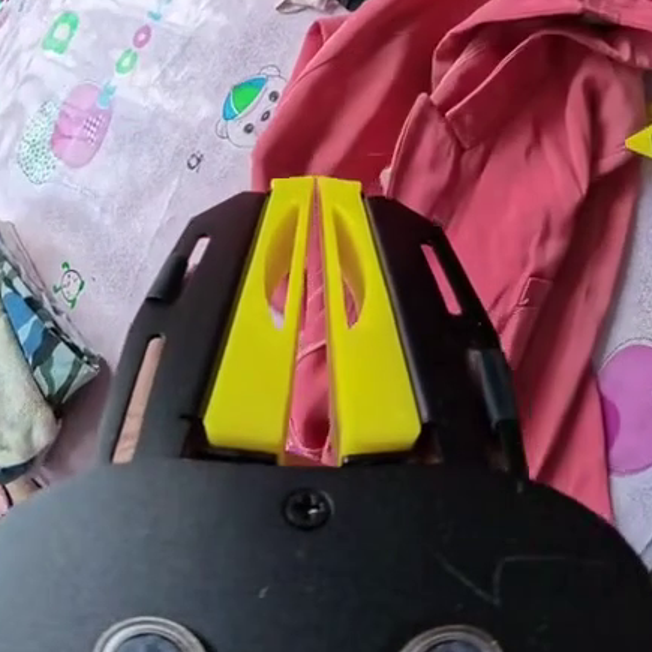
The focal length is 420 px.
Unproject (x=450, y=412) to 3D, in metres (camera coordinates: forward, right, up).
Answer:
(0.074, 0.022, -0.016)

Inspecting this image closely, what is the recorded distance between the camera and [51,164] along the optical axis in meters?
0.512

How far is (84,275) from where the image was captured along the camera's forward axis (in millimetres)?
508

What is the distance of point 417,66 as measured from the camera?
1.025ft

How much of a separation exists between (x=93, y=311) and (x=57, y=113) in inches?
12.49

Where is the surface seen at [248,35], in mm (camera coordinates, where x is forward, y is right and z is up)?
(409, -92, 339)

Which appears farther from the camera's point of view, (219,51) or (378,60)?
(219,51)

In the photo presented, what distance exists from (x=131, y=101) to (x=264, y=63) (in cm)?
20.0

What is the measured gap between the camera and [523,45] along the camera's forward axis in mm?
259

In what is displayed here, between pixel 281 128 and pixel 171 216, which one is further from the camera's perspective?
pixel 171 216

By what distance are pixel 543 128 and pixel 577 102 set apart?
38mm

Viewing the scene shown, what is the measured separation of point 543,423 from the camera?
15.00 inches

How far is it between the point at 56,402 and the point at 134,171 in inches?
12.42

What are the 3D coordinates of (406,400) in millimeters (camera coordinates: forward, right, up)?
(77, 14, -14)

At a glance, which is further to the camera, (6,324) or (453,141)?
(6,324)

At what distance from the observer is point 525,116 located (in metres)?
0.308

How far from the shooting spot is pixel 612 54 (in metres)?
0.250

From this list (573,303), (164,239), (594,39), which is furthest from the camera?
(164,239)

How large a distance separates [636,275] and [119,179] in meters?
0.590

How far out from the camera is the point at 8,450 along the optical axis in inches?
19.03

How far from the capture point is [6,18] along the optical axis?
20.96 inches

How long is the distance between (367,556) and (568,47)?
15.51 inches

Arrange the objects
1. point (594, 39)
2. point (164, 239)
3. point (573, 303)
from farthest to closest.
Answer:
1. point (164, 239)
2. point (573, 303)
3. point (594, 39)
